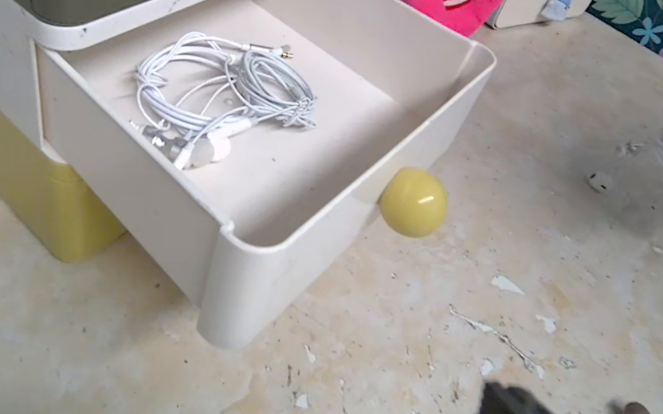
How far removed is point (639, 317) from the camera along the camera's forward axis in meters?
0.40

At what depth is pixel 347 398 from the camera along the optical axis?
0.30m

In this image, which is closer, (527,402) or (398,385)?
(527,402)

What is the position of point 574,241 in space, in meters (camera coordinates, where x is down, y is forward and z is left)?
(0.019, 0.431, -0.170)

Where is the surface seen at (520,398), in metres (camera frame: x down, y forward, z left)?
(0.027, 0.096, -0.028)

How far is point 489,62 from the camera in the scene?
0.28 m

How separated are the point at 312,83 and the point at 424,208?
0.11 meters

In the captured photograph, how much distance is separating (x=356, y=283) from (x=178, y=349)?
11.5 cm

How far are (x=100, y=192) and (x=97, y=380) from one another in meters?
0.09

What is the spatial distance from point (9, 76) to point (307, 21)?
0.17 m

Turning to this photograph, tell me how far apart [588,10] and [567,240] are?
0.49 m

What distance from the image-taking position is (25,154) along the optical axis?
0.25m

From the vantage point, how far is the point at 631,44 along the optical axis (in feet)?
2.39

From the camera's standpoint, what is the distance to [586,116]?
22.38 inches

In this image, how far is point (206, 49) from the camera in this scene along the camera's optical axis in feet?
0.88

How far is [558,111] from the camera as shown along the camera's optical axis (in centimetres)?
56.0

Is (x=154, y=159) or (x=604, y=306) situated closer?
(x=154, y=159)

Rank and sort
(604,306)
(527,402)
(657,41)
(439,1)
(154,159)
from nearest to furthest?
1. (527,402)
2. (154,159)
3. (604,306)
4. (439,1)
5. (657,41)

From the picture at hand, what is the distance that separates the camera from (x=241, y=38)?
11.75 inches

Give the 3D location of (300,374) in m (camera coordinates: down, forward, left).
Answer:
(0.079, 0.296, 0.020)

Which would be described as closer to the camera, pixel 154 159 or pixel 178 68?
pixel 154 159

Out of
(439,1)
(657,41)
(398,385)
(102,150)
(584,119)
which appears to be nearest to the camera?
(102,150)

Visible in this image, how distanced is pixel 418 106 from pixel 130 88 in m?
0.16
